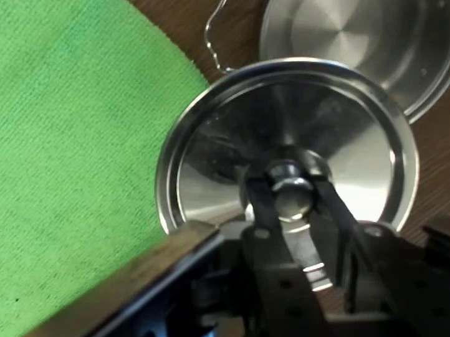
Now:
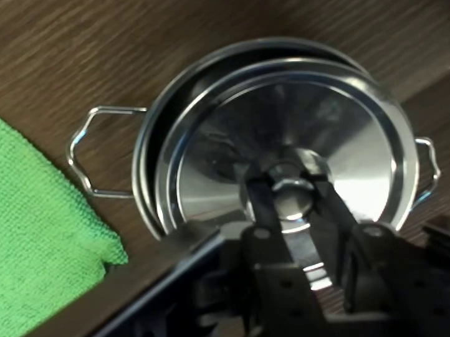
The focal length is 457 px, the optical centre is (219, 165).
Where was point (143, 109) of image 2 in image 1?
[261, 1]
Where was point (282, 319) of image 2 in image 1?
on the gripper
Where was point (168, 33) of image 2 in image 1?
out of view
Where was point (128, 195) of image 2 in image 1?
hidden
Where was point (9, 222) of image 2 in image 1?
[148, 113]
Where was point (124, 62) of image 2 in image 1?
out of view
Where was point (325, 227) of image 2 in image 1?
on the gripper
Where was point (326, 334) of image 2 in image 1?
on the gripper
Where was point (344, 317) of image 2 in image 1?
on the gripper
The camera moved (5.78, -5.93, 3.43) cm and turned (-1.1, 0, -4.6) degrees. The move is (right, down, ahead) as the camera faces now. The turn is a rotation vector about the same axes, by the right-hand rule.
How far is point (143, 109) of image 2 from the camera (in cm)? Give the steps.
In image 1: (261, 1)
Lens distortion: small
With the camera's turn undone = (261, 1) rotated by (1.1, 0, 4.6) degrees = (275, -5)
Disparity in x = 275 - 143 = 132 px
Pixels from centre = 275 - 219 = 56 px
Depth = (focal length * move right - pixels from centre * move ahead) / disparity = (457 * 5.78 - 56 * 3.43) / 132 = (2641.46 - 192.08) / 132 = 2449.38 / 132 = 18.6 cm
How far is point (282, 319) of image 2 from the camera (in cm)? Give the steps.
In image 1: it moves with the camera, so can't triangulate
Estimated depth: about 8.7 cm
